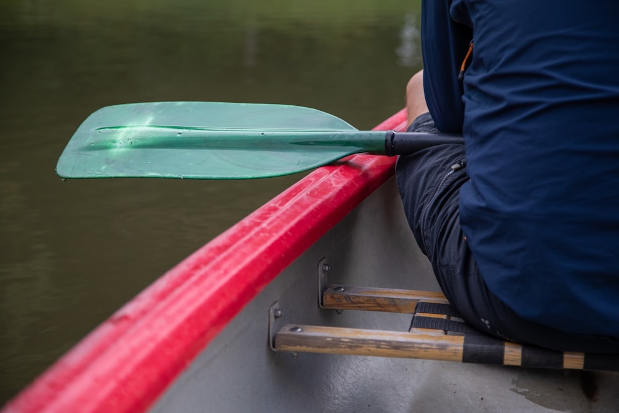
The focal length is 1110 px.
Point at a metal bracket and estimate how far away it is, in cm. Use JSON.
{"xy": [322, 279], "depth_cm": 166.6}
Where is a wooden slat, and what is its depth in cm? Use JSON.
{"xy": [367, 343], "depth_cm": 142.0}
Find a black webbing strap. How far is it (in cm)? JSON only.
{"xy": [440, 324], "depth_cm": 149.9}
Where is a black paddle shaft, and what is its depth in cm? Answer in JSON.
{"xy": [416, 141], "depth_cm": 168.0}
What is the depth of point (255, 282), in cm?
137.1
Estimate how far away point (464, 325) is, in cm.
149.4
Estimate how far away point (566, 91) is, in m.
1.283
